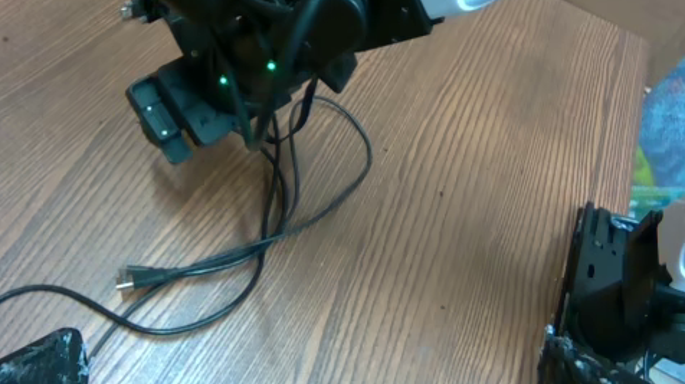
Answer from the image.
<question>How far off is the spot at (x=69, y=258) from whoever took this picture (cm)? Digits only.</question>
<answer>39.2</answer>
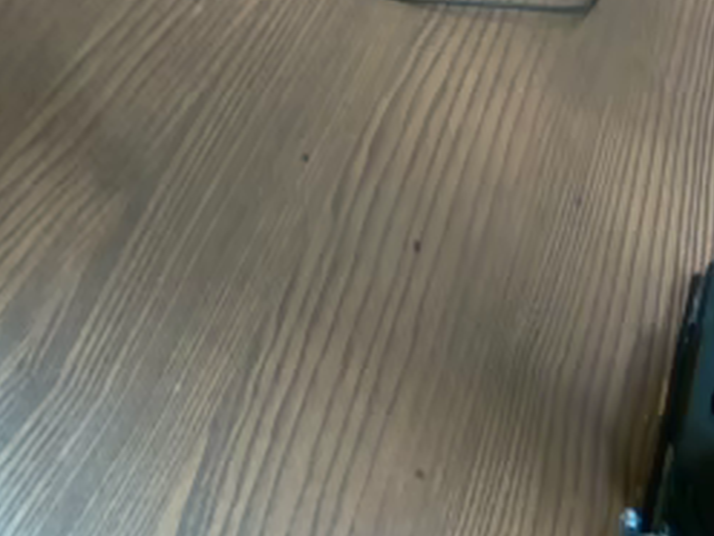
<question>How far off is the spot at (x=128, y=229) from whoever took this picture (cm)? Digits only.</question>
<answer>46.8</answer>
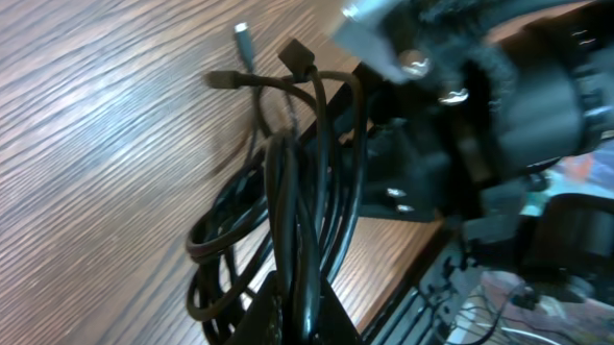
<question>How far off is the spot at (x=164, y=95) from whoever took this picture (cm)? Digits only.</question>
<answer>27.0</answer>
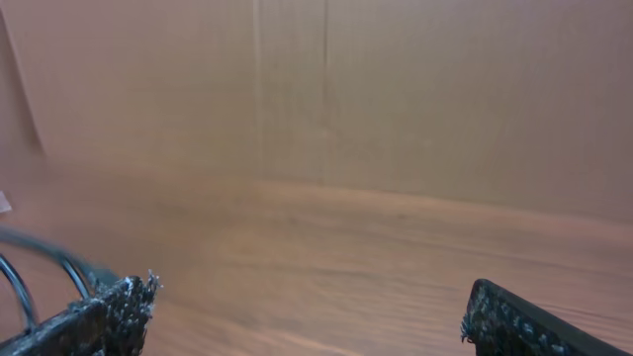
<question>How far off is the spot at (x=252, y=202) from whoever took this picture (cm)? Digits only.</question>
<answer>59.7</answer>
